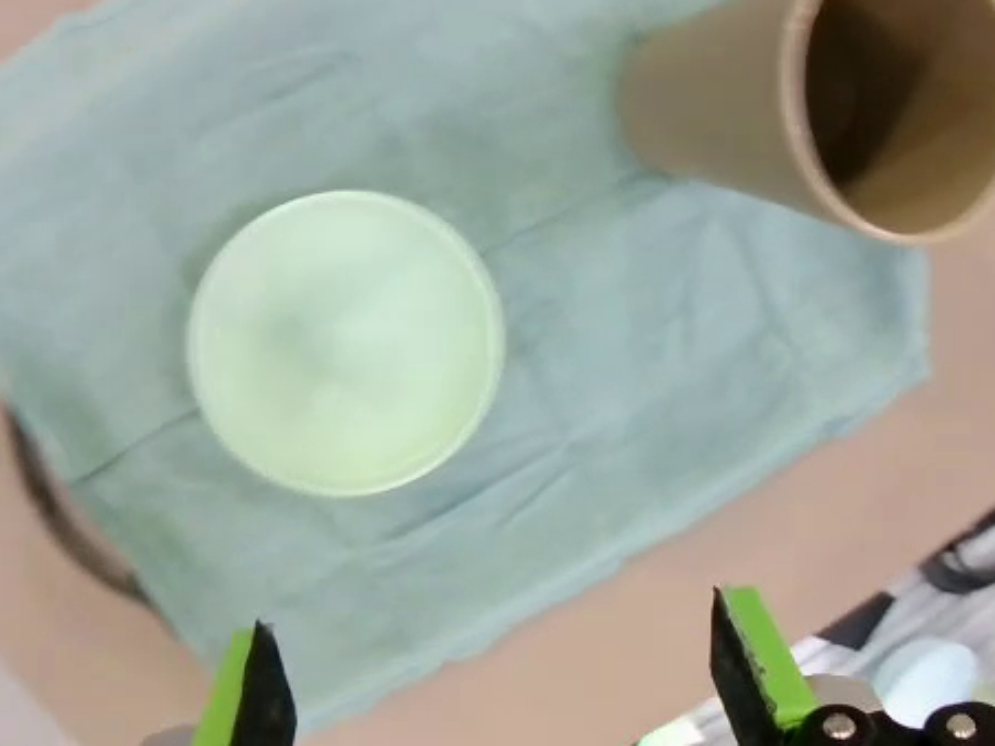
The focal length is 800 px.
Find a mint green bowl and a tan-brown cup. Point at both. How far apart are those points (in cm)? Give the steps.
Mint green bowl: pixel (346, 328), depth ≈ 33.0 cm
Tan-brown cup: pixel (844, 95), depth ≈ 30.3 cm
Difference across the image ≈ 22.8 cm
Depth difference = 33.0 - 30.3 = 2.7 cm
Total distance = sqrt(difference across the image^2 + depth difference^2) = sqrt(22.8^2 + 2.7^2) = 23.0 cm
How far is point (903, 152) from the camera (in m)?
0.263
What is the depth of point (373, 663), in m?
0.361
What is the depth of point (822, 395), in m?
0.383
